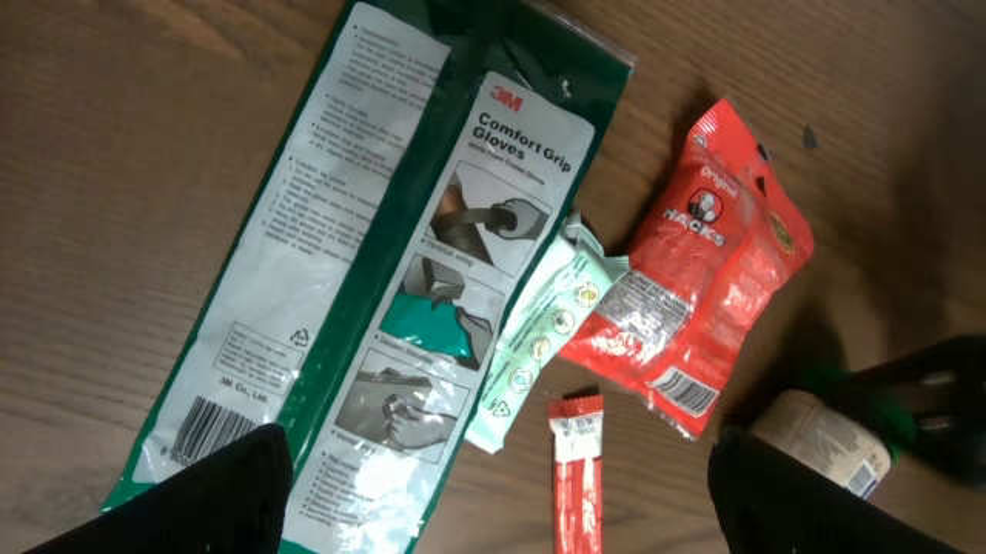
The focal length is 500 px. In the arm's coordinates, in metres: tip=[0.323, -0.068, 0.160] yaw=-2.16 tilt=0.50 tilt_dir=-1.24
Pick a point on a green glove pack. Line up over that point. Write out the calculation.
Green glove pack: pixel (450, 120)
Where the gripper would land: (398, 332)
Gap right in the picture ≈ 0.025 m
Gap up in the picture ≈ 0.098 m
Picture right, in the arm's axes = (cos(yaw), sin(yaw)) = (cos(-2.16), sin(-2.16)) = (-0.556, -0.831)
Picture up, in the arm's axes = (-sin(yaw), cos(yaw)) = (0.831, -0.556)
Move = gap right × picture right + gap up × picture up = 0.025 × (-0.556, -0.831) + 0.098 × (0.831, -0.556) = (0.068, -0.075) m
Target = tip + move = (0.323, -0.068) + (0.068, -0.075) = (0.391, -0.143) m
Length of the move = √(0.068² + (-0.075)²) = 0.101 m
Already lined up (within 0.02 m)? 0.101 ≥ 0.02, so no
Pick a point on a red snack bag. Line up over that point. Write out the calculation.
Red snack bag: pixel (724, 243)
Where the gripper would land: (398, 332)
Gap right in the picture ≈ 0.168 m
Gap up in the picture ≈ 0.042 m
Picture right, in the arm's axes = (cos(yaw), sin(yaw)) = (cos(-2.16), sin(-2.16)) = (-0.556, -0.831)
Picture up, in the arm's axes = (-sin(yaw), cos(yaw)) = (0.831, -0.556)
Move = gap right × picture right + gap up × picture up = 0.168 × (-0.556, -0.831) + 0.042 × (0.831, -0.556) = (-0.059, -0.163) m
Target = tip + move = (0.323, -0.068) + (-0.059, -0.163) = (0.264, -0.231) m
Length of the move = √((-0.059)² + (-0.163)²) = 0.173 m
Already lined up (within 0.02 m)? 0.173 ≥ 0.02, so no
